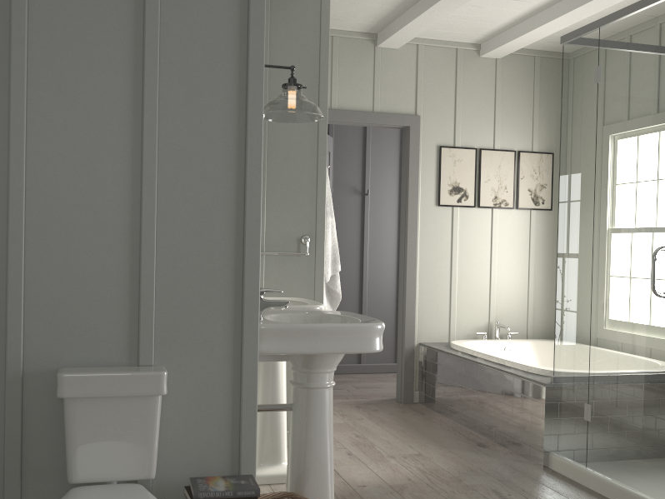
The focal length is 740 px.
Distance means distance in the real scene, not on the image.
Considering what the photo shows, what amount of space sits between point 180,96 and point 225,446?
3.82 ft

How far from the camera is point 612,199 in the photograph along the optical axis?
3656 mm

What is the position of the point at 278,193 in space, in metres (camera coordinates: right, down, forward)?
(-0.31, -0.33, 4.29)

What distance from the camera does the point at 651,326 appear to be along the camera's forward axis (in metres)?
3.38

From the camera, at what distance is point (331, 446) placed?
292cm

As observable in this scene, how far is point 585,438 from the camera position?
3809 mm

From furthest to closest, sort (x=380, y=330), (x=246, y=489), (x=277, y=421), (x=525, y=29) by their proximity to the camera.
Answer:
(x=525, y=29)
(x=277, y=421)
(x=380, y=330)
(x=246, y=489)

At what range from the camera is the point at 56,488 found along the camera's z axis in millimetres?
2281

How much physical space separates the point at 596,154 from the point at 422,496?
1.91m

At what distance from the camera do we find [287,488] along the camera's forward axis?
2955 mm

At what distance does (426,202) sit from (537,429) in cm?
210

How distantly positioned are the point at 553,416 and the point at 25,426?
2856mm

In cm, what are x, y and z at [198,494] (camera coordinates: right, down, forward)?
(-41, 75, 223)

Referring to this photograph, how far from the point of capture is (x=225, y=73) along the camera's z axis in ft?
7.97

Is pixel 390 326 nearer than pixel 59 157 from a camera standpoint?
No

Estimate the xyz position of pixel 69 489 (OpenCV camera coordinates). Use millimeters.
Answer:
(-836, 762, 2293)

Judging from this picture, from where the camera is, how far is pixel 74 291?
229 centimetres

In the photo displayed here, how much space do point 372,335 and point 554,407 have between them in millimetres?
1767

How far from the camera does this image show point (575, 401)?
3.89 meters

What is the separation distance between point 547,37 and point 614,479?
3.36 meters

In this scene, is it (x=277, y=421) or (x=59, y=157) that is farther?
(x=277, y=421)

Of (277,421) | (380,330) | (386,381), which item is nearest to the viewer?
(380,330)

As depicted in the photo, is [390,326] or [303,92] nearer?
[303,92]
